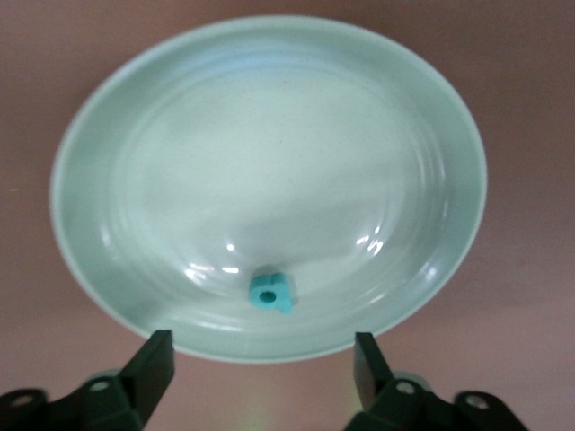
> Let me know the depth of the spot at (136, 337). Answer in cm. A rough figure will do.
24 cm
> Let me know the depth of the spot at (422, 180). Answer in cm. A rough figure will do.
17 cm
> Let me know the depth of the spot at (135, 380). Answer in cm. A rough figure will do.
11 cm
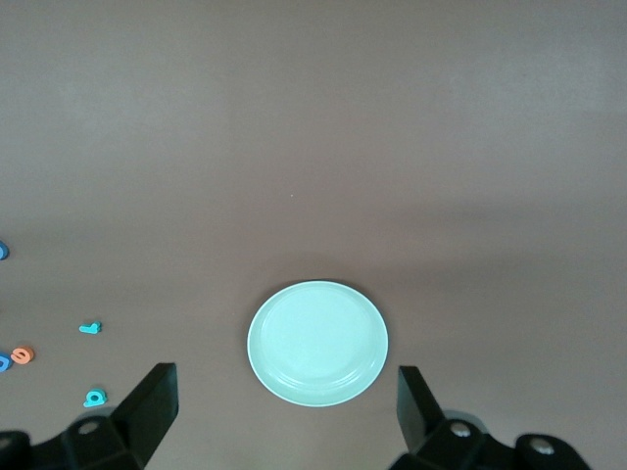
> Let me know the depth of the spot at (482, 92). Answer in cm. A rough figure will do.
48 cm
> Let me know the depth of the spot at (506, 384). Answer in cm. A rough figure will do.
58 cm
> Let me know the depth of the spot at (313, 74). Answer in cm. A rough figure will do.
47 cm
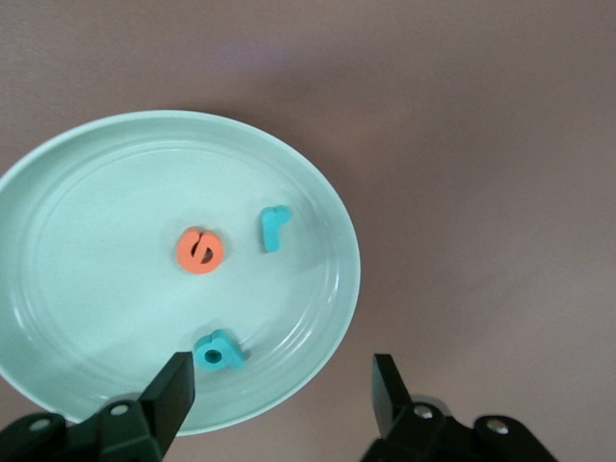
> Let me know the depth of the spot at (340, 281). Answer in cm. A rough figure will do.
23 cm
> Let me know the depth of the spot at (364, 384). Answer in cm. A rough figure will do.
30 cm
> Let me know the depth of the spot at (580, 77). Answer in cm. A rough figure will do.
24 cm
